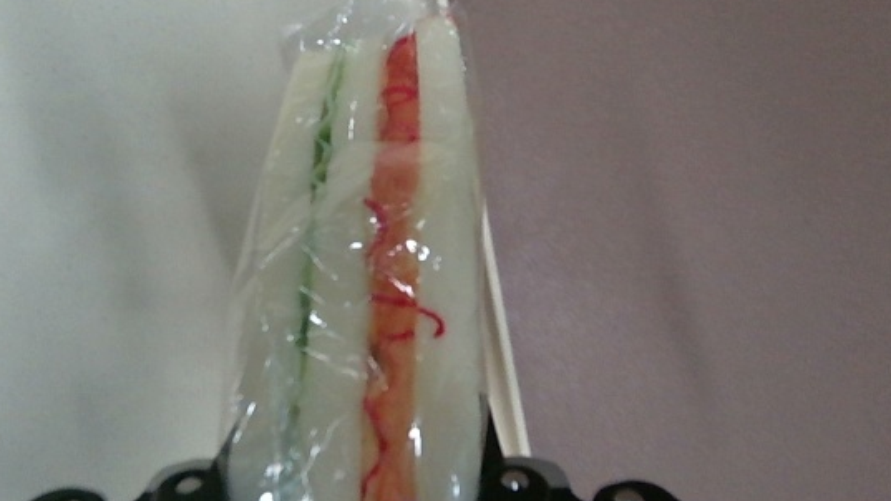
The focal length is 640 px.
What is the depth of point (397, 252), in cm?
13.2
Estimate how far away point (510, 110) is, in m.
0.220
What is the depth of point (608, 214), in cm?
22.2
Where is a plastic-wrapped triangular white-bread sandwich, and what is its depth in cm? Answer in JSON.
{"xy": [352, 470], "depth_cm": 11.0}
